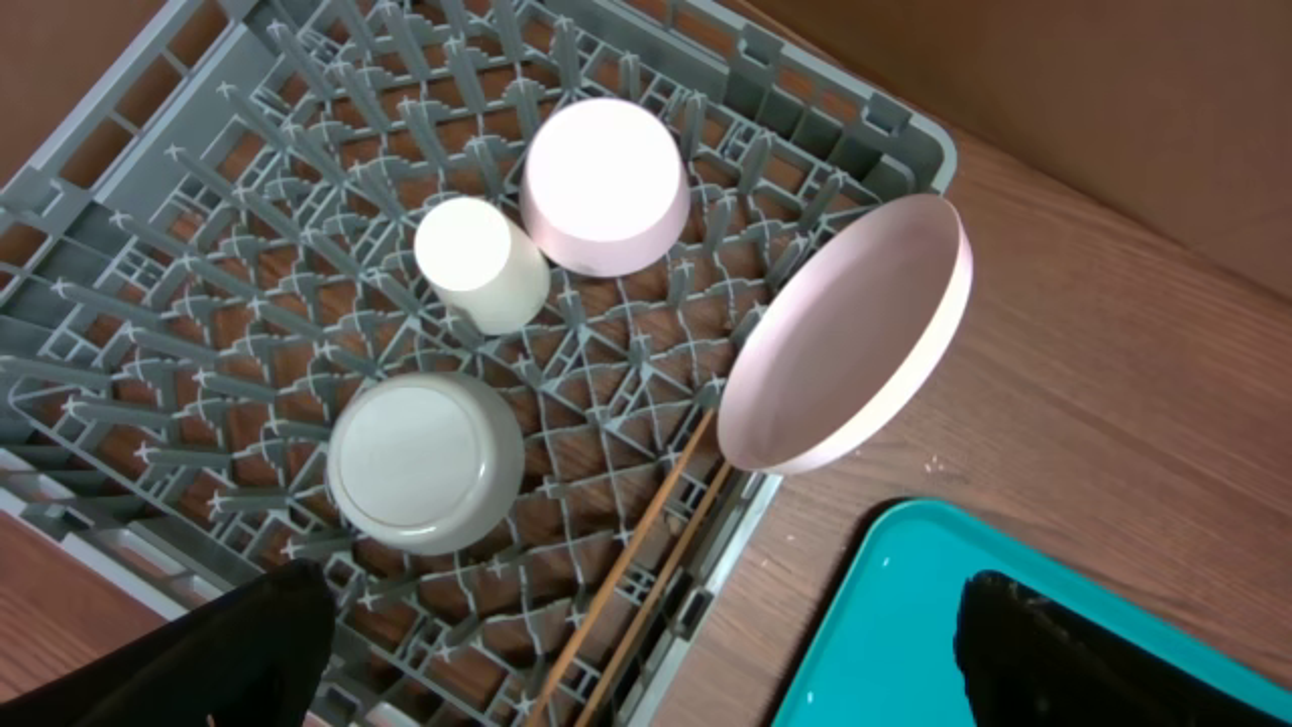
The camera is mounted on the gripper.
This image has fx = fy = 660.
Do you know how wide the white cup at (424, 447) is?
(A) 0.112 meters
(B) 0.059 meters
A

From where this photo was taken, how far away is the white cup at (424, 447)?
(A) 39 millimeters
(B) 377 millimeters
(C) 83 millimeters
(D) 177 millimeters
B

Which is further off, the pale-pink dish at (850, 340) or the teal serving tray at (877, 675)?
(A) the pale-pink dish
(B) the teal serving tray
B

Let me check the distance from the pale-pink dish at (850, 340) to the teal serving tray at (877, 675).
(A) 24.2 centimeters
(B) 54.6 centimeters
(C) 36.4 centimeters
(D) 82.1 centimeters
A

